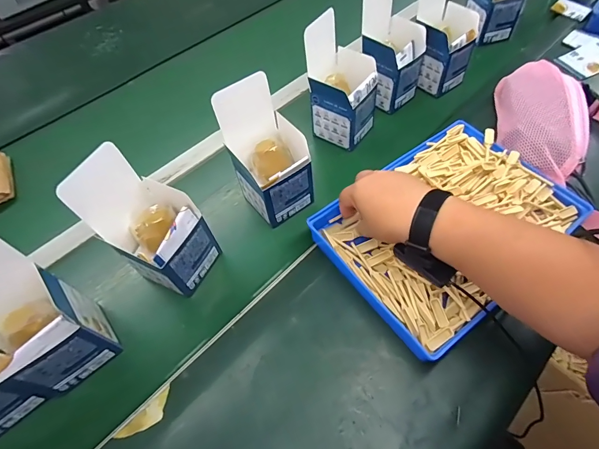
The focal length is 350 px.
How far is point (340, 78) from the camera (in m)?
0.520
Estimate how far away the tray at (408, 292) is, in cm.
47.9
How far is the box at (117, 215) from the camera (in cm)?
42.6
